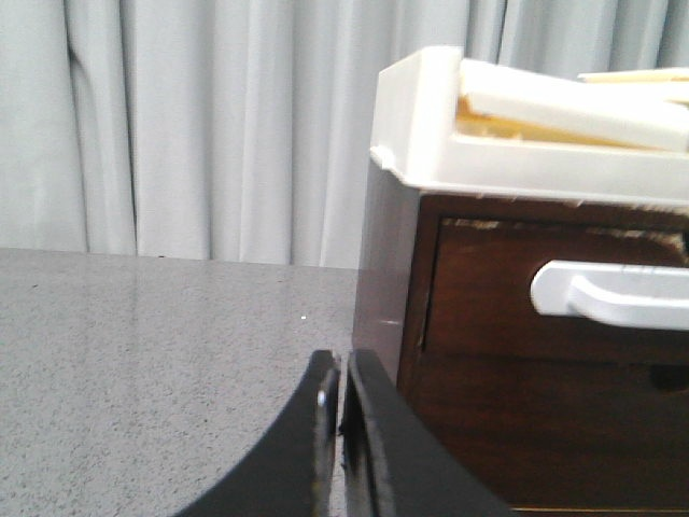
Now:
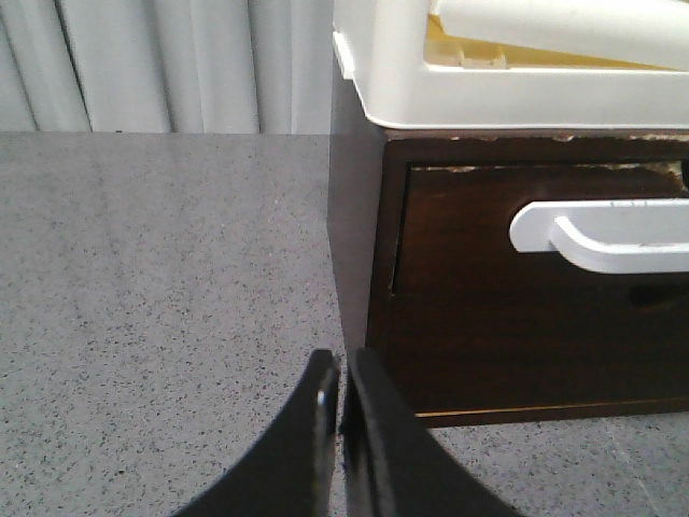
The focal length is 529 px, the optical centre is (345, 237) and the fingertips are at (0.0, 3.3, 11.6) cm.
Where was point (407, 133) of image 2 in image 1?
[439, 190]
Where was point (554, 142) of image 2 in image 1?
[566, 207]
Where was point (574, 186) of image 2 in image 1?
[587, 250]
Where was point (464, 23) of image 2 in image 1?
[488, 101]
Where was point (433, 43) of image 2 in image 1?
[461, 120]
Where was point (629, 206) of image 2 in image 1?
[638, 273]
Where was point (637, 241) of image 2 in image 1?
[649, 295]
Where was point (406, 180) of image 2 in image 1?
[437, 232]
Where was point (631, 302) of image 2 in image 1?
[653, 383]
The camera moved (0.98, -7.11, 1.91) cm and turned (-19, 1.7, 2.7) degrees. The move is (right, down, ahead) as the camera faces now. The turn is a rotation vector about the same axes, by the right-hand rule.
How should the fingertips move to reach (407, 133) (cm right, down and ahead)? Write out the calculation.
In image 1: (439, 190)
Lens distortion: small
With the camera's turn undone = (439, 190) rotated by (19, -1.7, -2.7) degrees = (424, -3)
Shift in y = -3 - 133 = -136 px
Pixels from centre = -3 - 237 = -240 px
Depth = (focal length * move down - pixels from centre * move ahead) / shift = (529 * (-7.11) - (-240) * 1.91) / (-136) = (-3761.19 - (-458.4)) / (-136) = -3302.79 / (-136) = 24.3 cm
Right of the camera = (x - centre x) * depth / focal length = (407 - 345) * 24.3 / 529 = 2.8 cm
Down from the camera = (y - centre y) * depth / focal length = (133 - 237) * 24.3 / 529 = -4.8 cm
Offset = (right, down, depth) - fingertips = (2.8, -4.8, 24.3) - (0.0, 3.3, 11.6) = (2.8, -8.1, 12.7) cm
Between the fingers? no
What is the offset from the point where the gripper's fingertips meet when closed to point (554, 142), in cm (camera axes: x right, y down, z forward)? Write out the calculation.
In image 1: (566, 207)
Lens distortion: small
With the camera's turn undone = (566, 207) rotated by (19, -1.7, -2.7) degrees = (559, 11)
Shift in y = 11 - 142 = -131 px
Pixels from centre = 11 - 237 = -226 px
Depth = (focal length * move down - pixels from centre * move ahead) / shift = (529 * (-7.11) - (-226) * 1.91) / (-131) = (-3761.19 - (-431.66)) / (-131) = -3329.53 / (-131) = 25.4 cm
Right of the camera = (x - centre x) * depth / focal length = (554 - 345) * 25.4 / 529 = 10.0 cm
Down from the camera = (y - centre y) * depth / focal length = (142 - 237) * 25.4 / 529 = -4.6 cm
Offset = (right, down, depth) - fingertips = (10.0, -4.6, 25.4) - (0.0, 3.3, 11.6) = (10.0, -7.9, 13.8) cm
Between the fingers? no
